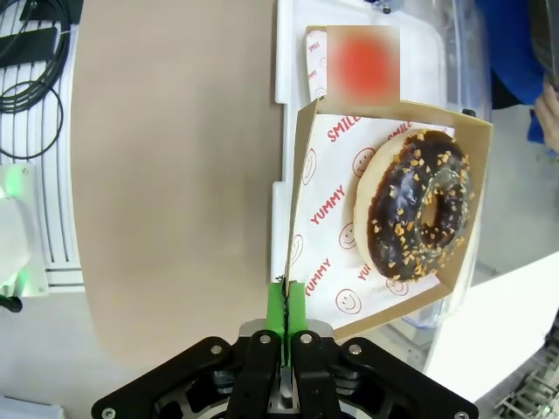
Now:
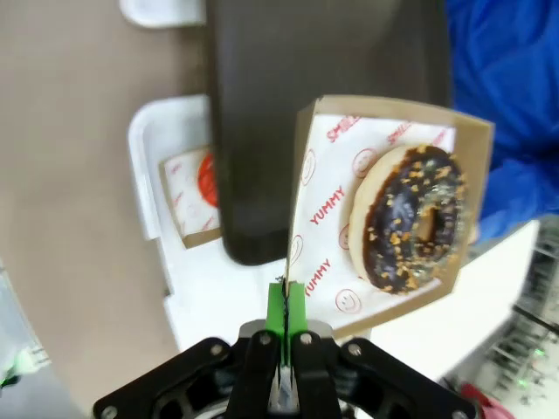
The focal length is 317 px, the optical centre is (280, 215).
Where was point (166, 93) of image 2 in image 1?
out of view
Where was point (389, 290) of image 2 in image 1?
moved
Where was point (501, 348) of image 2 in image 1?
[509, 400]
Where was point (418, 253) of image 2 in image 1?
moved
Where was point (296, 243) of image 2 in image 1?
moved
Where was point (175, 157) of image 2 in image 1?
[318, 34]
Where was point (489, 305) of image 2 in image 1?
[531, 323]
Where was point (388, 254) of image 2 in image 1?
moved
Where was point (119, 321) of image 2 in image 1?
[201, 208]
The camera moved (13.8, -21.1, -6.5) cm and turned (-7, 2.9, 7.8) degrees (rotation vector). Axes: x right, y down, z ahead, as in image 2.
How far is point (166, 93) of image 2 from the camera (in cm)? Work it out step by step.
Match in image 1: out of view, so can't triangulate
Depth by eye ≈ 39.1 cm
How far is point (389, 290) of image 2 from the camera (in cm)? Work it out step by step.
Match in image 1: it moved, so can't triangulate
Depth by eye ≈ 17.1 cm
